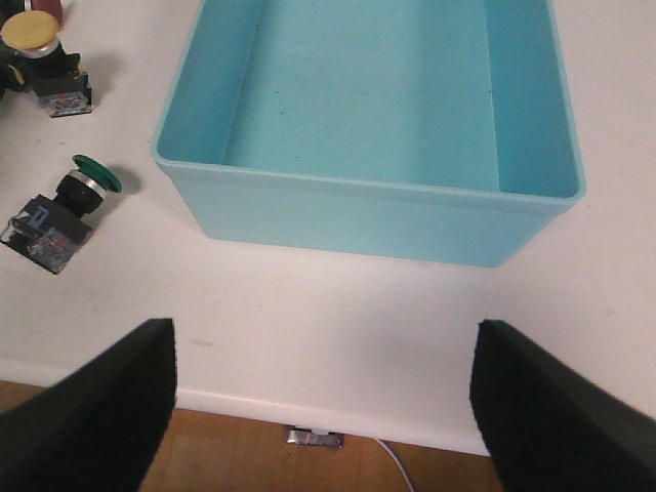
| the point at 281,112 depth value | 43.4 centimetres |
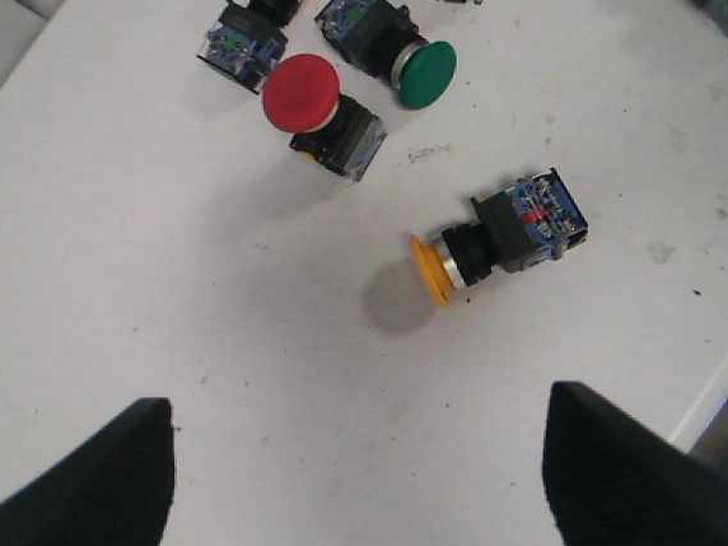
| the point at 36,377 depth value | 38.7 centimetres |
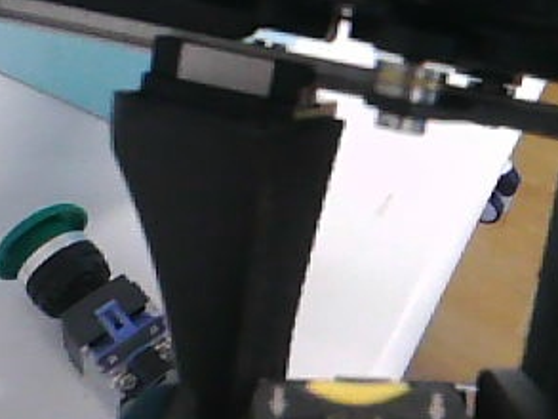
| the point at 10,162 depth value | 40.5 centimetres |
